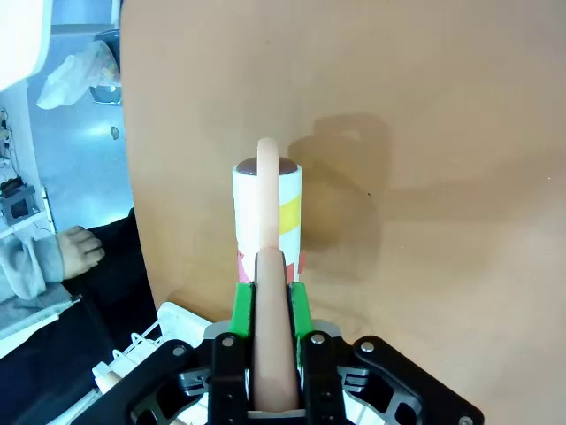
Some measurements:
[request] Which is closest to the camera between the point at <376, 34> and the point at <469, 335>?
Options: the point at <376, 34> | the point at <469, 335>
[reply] the point at <376, 34>
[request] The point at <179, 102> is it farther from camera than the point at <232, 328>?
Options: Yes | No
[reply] Yes
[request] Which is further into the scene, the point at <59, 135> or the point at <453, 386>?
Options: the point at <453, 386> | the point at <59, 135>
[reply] the point at <59, 135>
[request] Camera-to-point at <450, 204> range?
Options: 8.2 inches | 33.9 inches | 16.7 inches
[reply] 8.2 inches
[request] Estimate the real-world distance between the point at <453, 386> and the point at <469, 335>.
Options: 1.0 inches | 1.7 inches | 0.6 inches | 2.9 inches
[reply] 2.9 inches
